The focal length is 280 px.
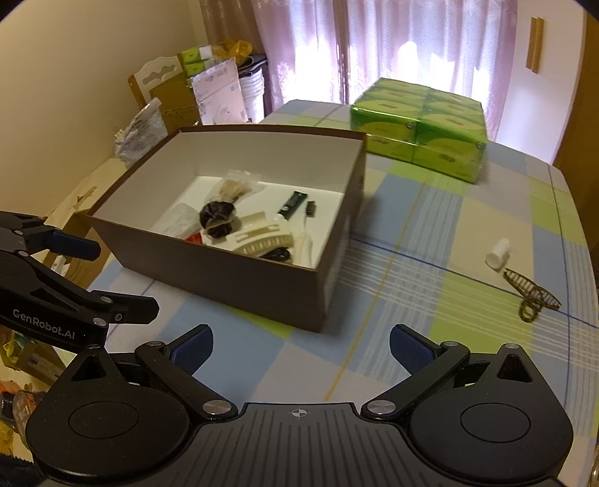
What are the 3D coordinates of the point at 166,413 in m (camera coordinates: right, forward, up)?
(-0.029, 0.051, -0.034)

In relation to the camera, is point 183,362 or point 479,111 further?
point 479,111

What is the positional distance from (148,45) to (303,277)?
1.893 meters

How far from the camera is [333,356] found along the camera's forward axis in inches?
11.01

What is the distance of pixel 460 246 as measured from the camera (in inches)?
13.77

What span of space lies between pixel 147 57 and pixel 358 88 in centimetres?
130.9

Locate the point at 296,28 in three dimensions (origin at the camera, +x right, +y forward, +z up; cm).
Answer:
(0.9, 113.5, 125.7)

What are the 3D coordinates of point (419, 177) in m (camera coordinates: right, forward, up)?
(0.222, 0.449, 0.146)

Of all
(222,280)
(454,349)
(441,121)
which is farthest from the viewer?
(441,121)

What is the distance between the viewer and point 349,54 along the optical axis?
3.783ft

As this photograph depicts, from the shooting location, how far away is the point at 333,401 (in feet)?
0.817

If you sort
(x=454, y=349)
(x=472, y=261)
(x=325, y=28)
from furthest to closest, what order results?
(x=325, y=28), (x=472, y=261), (x=454, y=349)

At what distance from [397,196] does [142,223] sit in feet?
1.379

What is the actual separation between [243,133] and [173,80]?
105.0cm

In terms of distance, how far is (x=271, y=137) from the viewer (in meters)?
0.398

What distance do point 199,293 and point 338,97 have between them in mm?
1463

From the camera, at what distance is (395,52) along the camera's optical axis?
1055 millimetres

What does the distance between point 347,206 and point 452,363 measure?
0.238 meters

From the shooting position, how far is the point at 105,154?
4.332 feet

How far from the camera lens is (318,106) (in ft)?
2.243

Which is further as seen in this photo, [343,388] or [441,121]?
[441,121]

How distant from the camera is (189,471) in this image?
0.121 feet

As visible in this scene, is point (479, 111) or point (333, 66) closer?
point (479, 111)
